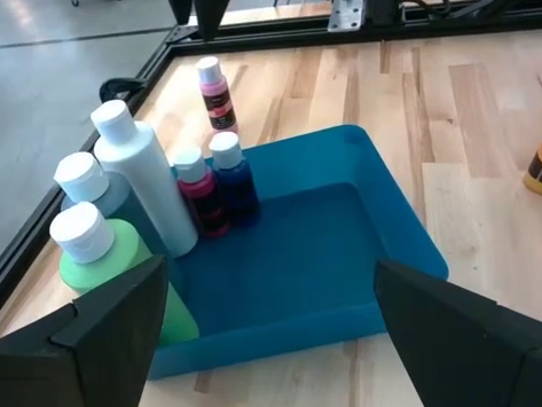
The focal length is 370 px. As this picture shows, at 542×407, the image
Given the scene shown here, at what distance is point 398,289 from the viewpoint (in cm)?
9.6

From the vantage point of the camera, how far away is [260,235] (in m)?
0.374

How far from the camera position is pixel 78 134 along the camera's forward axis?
86.36 inches

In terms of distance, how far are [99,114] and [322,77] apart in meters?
0.374

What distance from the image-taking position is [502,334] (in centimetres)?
6.6

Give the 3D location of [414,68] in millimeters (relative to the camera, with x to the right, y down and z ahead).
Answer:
(198, -189, 536)

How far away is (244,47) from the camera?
2.116ft

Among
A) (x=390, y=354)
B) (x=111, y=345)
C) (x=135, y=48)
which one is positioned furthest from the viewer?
(x=135, y=48)

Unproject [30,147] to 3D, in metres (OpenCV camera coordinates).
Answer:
(-1.505, -0.353, 2.184)

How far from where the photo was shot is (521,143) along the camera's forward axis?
411 mm

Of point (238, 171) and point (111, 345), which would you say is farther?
point (238, 171)

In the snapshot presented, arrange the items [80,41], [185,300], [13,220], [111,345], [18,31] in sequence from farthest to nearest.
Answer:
1. [18,31]
2. [80,41]
3. [13,220]
4. [185,300]
5. [111,345]

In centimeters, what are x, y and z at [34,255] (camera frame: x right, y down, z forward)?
(-26.7, 5.8, 39.4)

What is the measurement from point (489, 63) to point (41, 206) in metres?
0.605

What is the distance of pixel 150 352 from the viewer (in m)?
0.091

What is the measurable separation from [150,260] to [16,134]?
9.138ft

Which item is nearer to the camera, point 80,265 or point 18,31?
point 80,265

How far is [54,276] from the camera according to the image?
1.224 ft

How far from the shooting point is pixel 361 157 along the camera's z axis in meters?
0.372

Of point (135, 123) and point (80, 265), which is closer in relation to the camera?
point (80, 265)

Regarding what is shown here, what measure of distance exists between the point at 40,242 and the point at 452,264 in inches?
16.66

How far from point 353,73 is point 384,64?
4.7cm

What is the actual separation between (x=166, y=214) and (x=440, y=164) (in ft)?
0.944
